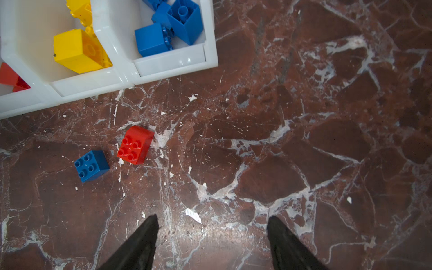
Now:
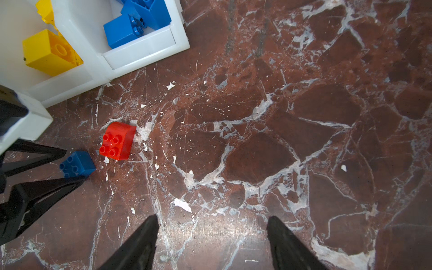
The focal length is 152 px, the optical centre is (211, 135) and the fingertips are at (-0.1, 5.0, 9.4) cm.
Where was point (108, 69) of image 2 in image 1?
[136, 76]
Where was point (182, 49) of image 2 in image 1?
[211, 66]
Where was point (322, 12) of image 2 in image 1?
[345, 51]
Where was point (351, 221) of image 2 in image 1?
[351, 249]
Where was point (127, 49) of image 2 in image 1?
[158, 59]
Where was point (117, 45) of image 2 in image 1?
[148, 53]
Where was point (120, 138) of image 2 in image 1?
[139, 143]
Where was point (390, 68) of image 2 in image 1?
[401, 114]
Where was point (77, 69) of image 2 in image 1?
[106, 72]
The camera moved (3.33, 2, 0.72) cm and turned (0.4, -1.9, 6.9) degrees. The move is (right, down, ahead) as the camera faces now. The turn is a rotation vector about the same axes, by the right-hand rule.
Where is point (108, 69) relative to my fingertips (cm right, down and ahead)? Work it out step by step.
In image 1: (136, 76)
Lens distortion: small
Without the rotation = (136, 76) rotated by (-0.4, 1.9, -6.9) degrees = (136, 87)
Disparity in x = 136 - 108 = 28 px
Pixels from centre = 136 - 211 = -75 px
Depth = (focal length · move right - pixels from centre · move ahead) / disparity = (152 · 3.33 - (-75) · 0.72) / 28 = (506.16 - (-54)) / 28 = 560.16 / 28 = 20.0 cm
Right of the camera ≈ -13.4 cm
Down from the camera ≈ -8.1 cm
From the fingertips = (right, down, depth) - fingertips = (-13.4, -8.1, 20.0) - (-0.1, 5.0, 9.4) = (-13.3, -13.1, 10.6) cm
Would the fingertips close on that exact spot? no
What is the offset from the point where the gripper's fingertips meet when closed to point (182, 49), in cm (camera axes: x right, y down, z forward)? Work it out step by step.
In image 1: (211, 66)
Lens distortion: small
Without the rotation = (211, 66) rotated by (-0.4, 1.9, -6.9) degrees = (208, 67)
Disparity in x = 208 - 182 = 26 px
Pixels from centre = 208 - 211 = -3 px
Depth = (focal length · move right - pixels from centre · move ahead) / disparity = (152 · 3.33 - (-3) · 0.72) / 26 = (506.16 - (-2.16)) / 26 = 508.32 / 26 = 19.6 cm
Right of the camera ≈ -3.6 cm
Down from the camera ≈ -10.4 cm
From the fingertips = (right, down, depth) - fingertips = (-3.6, -10.4, 19.6) - (-0.1, 5.0, 9.4) = (-3.5, -15.4, 10.2) cm
Would the fingertips close on that exact spot? no
